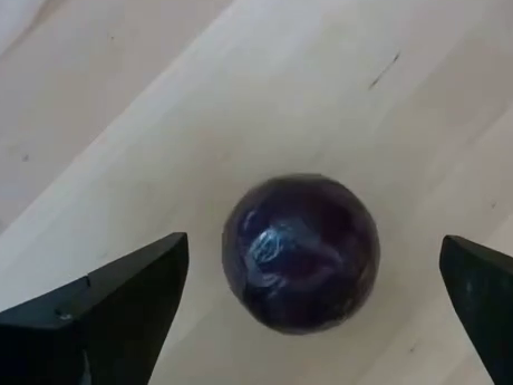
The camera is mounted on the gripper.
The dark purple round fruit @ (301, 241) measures 6.4 centimeters across.
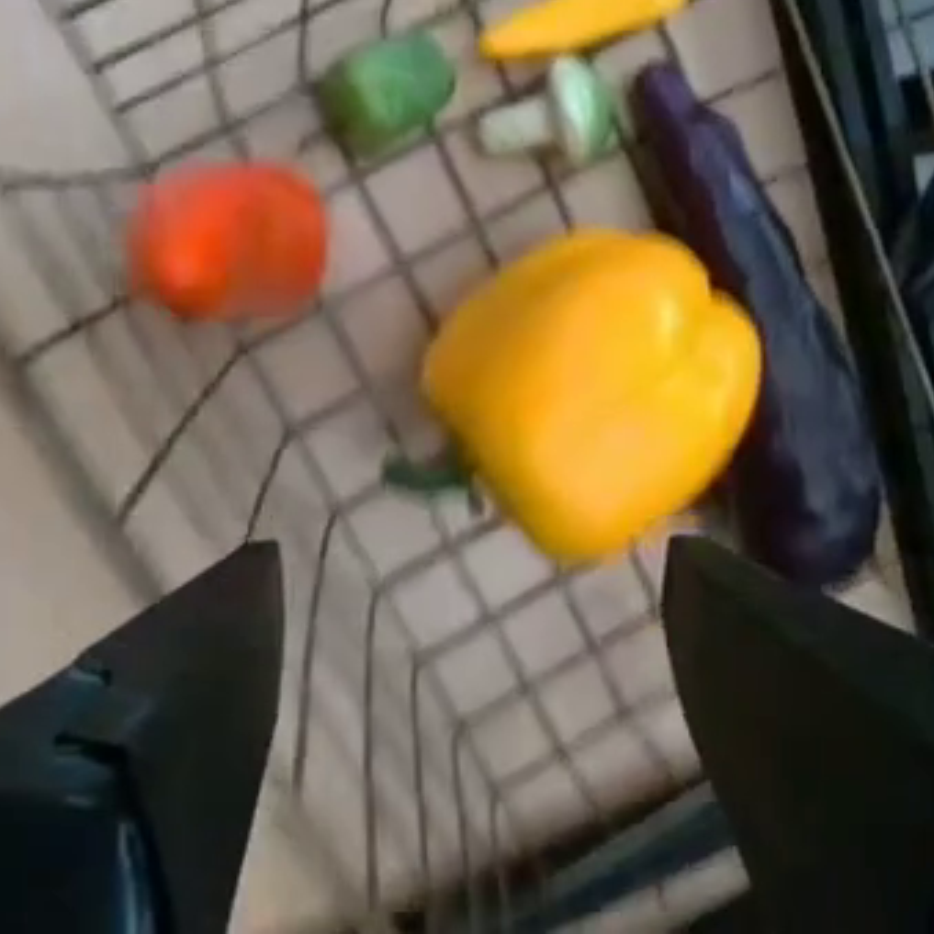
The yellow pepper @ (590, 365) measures 7.2 centimeters across.
